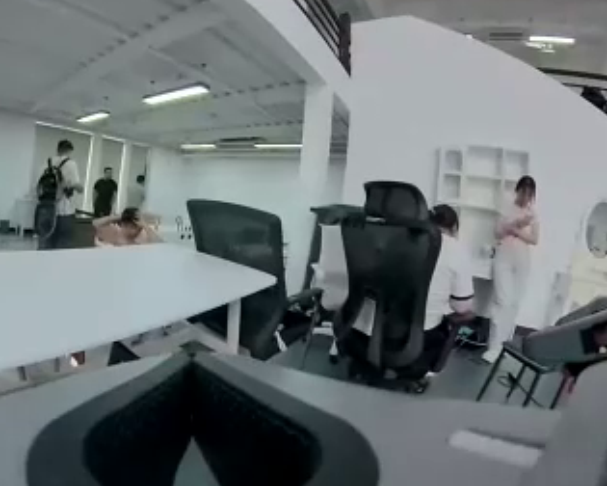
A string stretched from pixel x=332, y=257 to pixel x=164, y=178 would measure 4.1m.
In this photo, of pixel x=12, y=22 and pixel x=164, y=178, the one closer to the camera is pixel x=12, y=22.
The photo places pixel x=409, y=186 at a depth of 1.2m.
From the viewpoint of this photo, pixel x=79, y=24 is 1.8m away.
